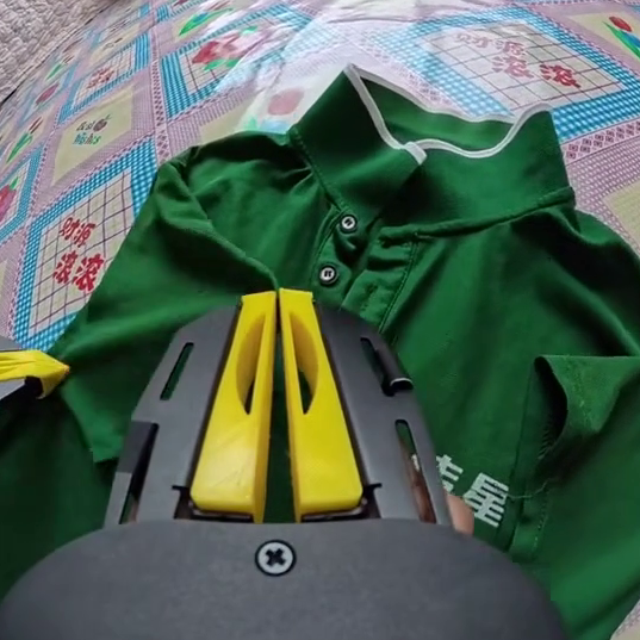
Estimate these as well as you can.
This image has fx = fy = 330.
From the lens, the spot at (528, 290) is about 7.2 in away.
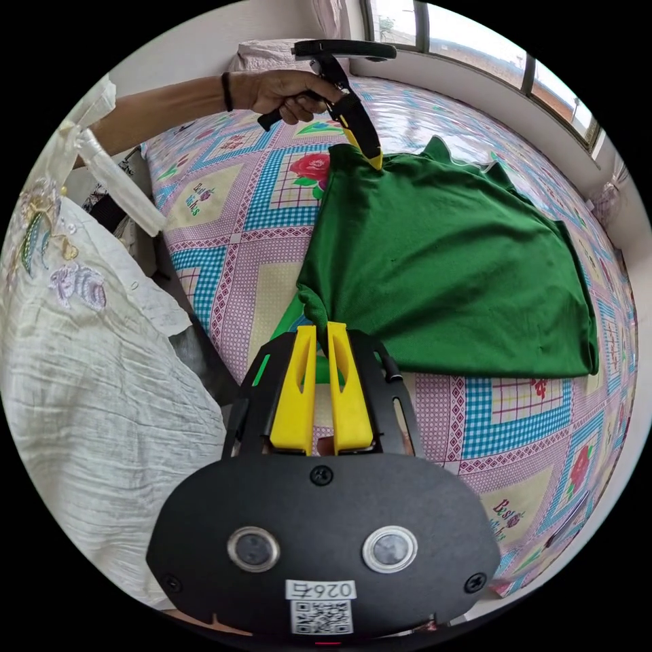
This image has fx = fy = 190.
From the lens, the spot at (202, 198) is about 10.0 in away.
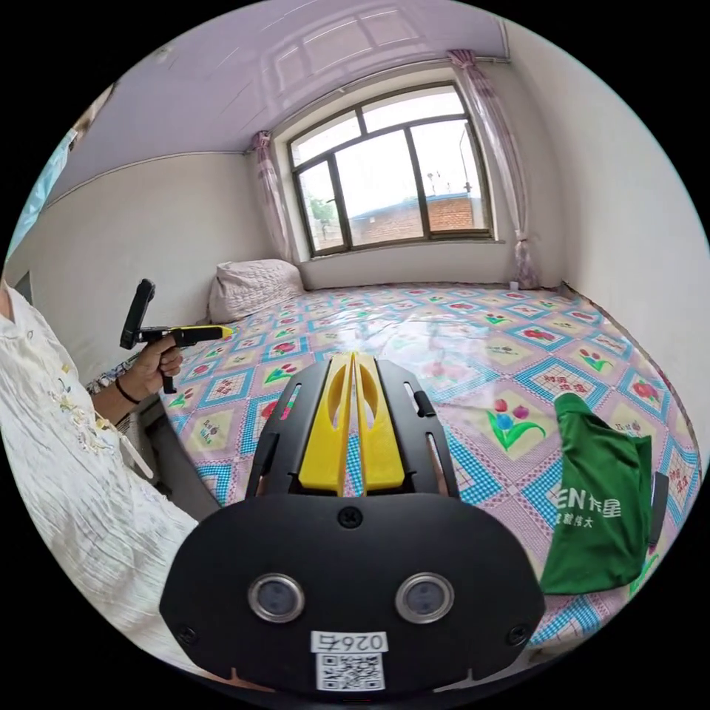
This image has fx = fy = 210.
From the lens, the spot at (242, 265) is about 75.8 in away.
